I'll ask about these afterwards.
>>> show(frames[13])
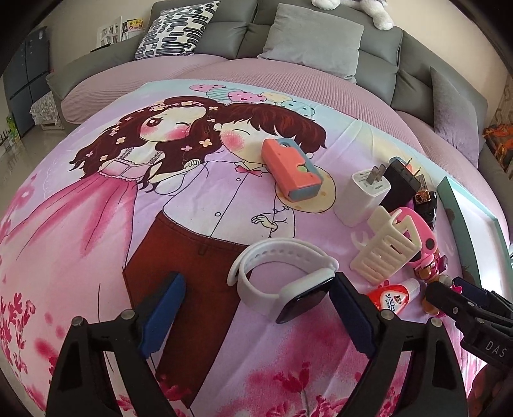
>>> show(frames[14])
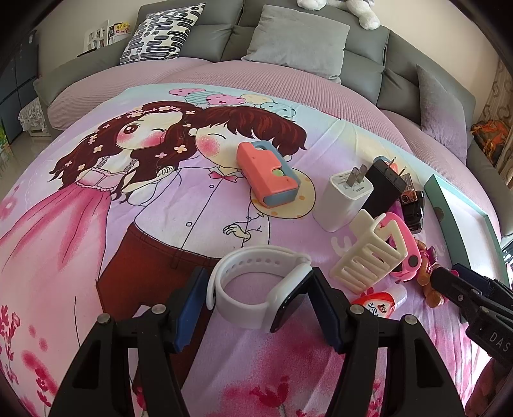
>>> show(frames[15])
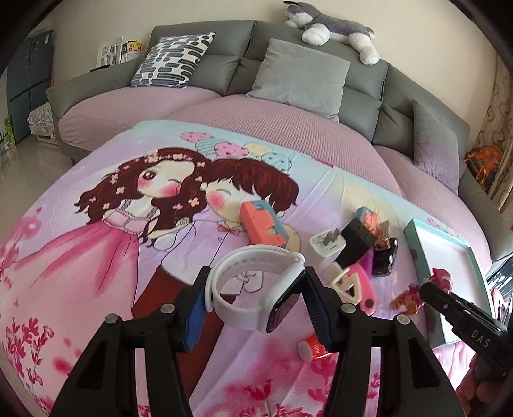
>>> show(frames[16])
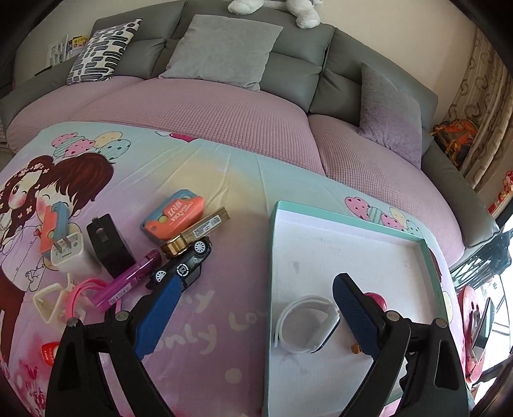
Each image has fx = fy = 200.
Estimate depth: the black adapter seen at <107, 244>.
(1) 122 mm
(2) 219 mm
1

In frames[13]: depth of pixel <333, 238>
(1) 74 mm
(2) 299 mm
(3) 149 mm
3

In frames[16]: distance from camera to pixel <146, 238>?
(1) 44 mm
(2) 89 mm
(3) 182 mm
3

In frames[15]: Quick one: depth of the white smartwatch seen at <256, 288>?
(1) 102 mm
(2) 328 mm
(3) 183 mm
3

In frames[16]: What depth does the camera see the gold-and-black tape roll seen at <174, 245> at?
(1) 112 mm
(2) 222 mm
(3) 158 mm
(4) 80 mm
3

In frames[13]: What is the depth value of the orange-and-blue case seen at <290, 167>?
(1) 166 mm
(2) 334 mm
1

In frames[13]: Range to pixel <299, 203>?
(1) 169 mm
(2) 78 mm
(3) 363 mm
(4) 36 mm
1

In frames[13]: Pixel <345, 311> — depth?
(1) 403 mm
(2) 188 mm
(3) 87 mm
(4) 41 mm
3

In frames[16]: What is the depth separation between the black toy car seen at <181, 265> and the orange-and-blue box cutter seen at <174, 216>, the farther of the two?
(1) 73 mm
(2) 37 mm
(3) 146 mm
2

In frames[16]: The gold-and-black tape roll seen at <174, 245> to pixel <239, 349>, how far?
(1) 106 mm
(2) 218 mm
1

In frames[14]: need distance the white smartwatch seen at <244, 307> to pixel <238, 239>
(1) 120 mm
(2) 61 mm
2

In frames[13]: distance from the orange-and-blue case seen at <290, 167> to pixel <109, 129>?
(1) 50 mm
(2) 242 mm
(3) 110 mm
2

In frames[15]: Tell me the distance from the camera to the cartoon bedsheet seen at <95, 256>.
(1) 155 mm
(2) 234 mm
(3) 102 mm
1

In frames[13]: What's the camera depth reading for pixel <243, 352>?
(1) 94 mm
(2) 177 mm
1

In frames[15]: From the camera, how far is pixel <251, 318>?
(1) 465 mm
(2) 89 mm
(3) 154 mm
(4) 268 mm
2

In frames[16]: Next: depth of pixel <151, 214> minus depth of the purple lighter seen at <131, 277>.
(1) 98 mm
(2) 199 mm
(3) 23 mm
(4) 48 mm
4

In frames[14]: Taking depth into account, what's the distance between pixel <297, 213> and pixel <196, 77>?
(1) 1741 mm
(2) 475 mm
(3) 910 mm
2

